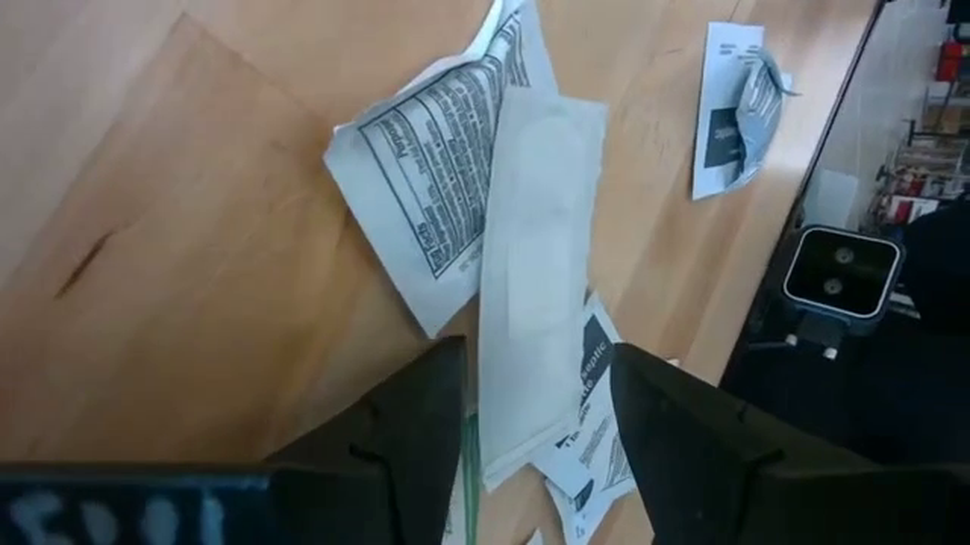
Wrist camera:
For alignment with the long pale strip at column 529, row 288, how should the TCP move across and up or down in its own frame?
=> Left by 0.1 centimetres / up by 1.3 centimetres.
